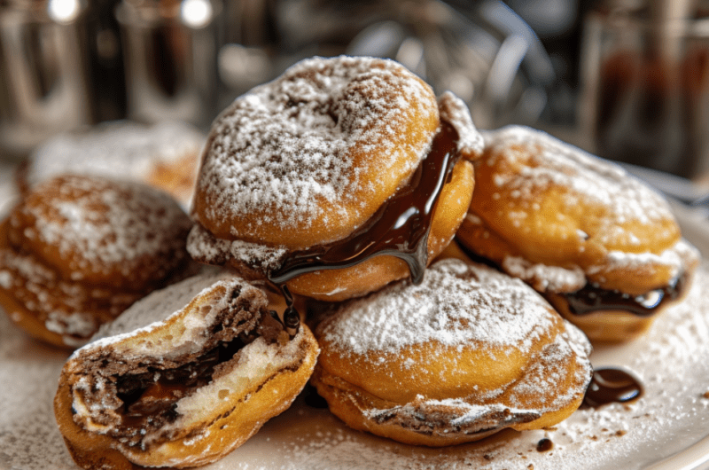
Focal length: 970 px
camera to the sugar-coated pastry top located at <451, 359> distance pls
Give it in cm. About 23.9 cm
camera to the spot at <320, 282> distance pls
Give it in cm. About 24.5 cm
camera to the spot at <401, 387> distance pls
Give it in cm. About 23.9 cm
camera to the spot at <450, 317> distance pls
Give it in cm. About 24.6 cm
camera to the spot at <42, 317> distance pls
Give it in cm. About 28.3 cm
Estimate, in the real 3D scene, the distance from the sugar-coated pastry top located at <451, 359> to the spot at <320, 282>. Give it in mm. About 38 mm
